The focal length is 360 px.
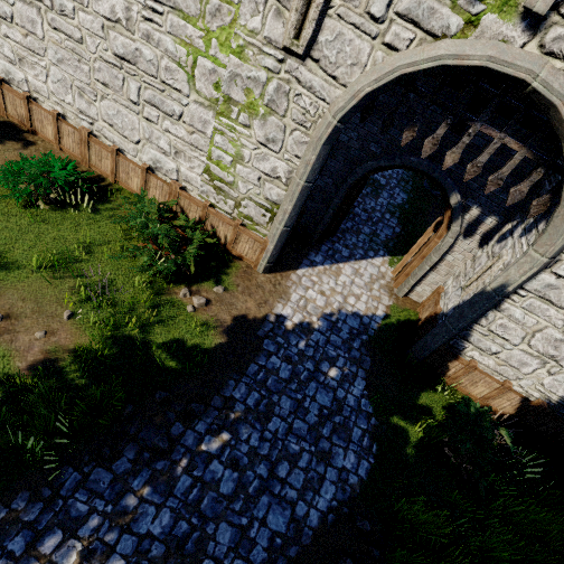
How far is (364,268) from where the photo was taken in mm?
12314

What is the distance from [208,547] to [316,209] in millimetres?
9217

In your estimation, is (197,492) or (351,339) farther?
(351,339)

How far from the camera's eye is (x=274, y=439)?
287 inches

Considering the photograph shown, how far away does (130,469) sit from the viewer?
236 inches

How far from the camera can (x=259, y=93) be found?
7.70 metres

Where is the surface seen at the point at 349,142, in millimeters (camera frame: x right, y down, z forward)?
(1840, -3812, 10063)

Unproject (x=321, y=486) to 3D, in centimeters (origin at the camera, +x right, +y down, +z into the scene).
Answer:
(78, 406, 700)

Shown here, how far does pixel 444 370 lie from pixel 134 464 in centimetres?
803

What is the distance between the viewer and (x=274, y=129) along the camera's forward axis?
8.00m

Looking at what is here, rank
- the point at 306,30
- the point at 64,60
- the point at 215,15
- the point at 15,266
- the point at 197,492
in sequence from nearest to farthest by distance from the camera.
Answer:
the point at 197,492 < the point at 306,30 < the point at 215,15 < the point at 15,266 < the point at 64,60

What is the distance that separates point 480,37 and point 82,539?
9.92m

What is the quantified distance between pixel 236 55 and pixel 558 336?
9.25 m

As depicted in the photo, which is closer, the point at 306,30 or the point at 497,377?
the point at 306,30

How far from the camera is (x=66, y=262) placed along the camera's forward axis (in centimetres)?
823

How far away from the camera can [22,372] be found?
6.38m

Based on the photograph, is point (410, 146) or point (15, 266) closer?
point (15, 266)

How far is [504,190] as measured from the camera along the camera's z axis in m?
9.31

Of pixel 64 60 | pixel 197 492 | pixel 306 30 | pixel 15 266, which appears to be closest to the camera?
pixel 197 492

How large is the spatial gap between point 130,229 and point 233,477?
6733 mm

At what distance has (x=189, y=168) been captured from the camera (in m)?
9.50

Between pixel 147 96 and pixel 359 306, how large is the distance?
7999 millimetres

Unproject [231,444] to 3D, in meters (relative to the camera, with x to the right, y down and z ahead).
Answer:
(-1.01, 3.20, 6.89)
